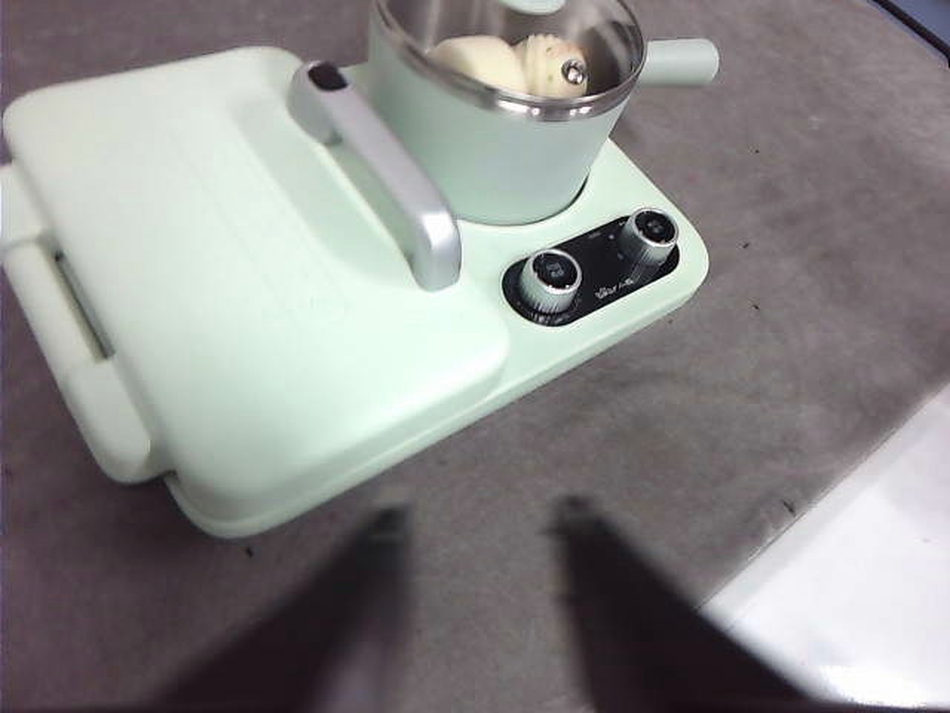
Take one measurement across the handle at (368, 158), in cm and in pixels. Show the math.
Actual size ≈ 13.5 cm
Endpoints: (300, 67), (457, 276)
Apparent size = √((457 - 300)² + (276 - 67)²) = 261 px
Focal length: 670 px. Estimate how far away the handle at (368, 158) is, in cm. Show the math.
Distance = focal length · actual size / apparent size = 670 · 13.5 / 261 = 34.7 cm
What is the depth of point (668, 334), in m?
0.47
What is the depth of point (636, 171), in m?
0.47
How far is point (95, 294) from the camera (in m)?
0.30
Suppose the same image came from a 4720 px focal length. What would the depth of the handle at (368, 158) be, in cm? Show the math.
Distance = focal length · actual size / apparent size = 4720 · 13.5 / 261 = 244.1 cm
